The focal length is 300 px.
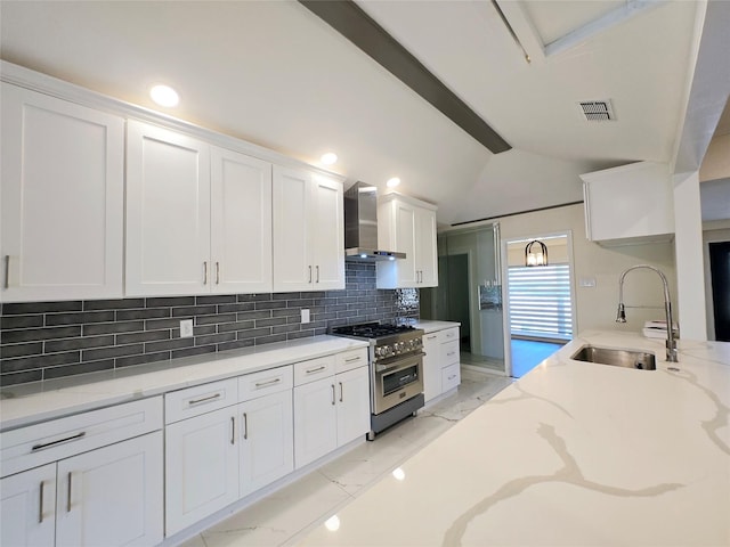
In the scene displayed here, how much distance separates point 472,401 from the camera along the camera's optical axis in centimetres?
366

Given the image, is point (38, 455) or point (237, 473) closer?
point (38, 455)

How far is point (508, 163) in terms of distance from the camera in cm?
372

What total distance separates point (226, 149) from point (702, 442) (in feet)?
9.03

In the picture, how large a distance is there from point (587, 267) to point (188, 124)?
4.48 metres

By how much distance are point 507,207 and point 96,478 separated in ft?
16.1

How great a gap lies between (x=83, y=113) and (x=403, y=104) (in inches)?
83.1

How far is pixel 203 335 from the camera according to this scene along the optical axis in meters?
2.27

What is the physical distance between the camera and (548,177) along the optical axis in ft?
12.2

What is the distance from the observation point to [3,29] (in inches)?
54.5

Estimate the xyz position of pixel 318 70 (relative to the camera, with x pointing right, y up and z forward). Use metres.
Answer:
(-0.31, 1.38, 2.03)

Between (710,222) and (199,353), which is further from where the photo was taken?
(710,222)

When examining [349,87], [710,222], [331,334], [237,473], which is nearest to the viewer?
[237,473]

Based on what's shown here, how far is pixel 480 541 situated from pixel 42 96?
8.02 ft

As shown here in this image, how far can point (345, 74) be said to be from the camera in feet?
6.95

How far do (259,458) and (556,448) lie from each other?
5.88 feet

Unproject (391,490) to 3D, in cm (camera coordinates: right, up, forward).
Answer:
(6, -51, 71)

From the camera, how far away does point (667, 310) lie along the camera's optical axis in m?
1.76

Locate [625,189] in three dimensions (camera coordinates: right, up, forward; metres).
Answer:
(2.49, 0.80, 2.87)

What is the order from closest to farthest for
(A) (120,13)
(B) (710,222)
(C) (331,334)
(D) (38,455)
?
(D) (38,455) < (A) (120,13) < (C) (331,334) < (B) (710,222)

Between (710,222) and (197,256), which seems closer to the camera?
(197,256)

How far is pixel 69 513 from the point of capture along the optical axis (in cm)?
131

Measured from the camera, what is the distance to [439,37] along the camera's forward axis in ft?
5.68
